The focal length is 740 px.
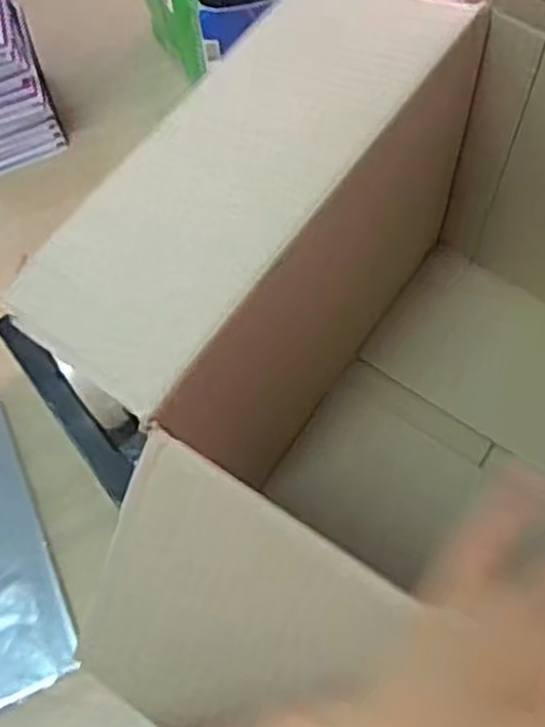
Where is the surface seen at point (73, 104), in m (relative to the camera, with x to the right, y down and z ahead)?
(-0.230, -0.307, 0.856)

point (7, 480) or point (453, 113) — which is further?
point (7, 480)

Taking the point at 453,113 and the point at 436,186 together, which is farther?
the point at 436,186

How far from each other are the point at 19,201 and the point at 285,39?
479mm

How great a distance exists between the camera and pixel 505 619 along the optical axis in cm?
25.9

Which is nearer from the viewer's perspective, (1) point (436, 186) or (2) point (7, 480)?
(1) point (436, 186)

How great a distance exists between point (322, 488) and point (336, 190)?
0.315 metres

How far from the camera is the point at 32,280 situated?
1.404 feet

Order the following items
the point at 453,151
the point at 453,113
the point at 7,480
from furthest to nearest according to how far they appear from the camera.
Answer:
1. the point at 7,480
2. the point at 453,151
3. the point at 453,113

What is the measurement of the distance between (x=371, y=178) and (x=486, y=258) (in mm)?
295

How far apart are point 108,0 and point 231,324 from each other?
2.225ft

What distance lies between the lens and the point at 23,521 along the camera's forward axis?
67.6cm

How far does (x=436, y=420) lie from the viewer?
0.650 metres

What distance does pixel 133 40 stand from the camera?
0.872m

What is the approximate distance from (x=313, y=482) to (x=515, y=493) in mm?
361

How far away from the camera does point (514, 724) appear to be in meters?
0.243

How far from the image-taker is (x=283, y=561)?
329 millimetres

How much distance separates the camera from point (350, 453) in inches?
25.33

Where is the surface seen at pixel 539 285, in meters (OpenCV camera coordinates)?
(0.251, -0.075, 0.671)

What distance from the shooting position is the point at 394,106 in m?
0.399

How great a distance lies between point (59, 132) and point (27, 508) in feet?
1.338

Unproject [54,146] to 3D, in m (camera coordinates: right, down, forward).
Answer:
(-0.241, -0.246, 0.825)

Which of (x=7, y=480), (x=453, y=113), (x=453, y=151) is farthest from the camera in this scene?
(x=7, y=480)
